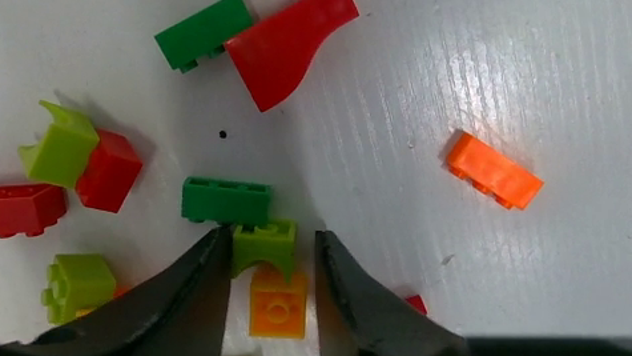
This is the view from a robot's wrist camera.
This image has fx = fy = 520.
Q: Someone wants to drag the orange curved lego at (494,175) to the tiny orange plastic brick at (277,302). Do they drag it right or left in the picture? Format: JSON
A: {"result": "left"}
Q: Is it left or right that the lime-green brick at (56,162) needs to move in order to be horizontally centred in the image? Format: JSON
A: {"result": "right"}
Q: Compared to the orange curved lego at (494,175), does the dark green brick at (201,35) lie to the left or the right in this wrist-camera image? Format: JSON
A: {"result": "left"}
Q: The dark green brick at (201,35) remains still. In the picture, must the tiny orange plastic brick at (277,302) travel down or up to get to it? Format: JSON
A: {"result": "up"}
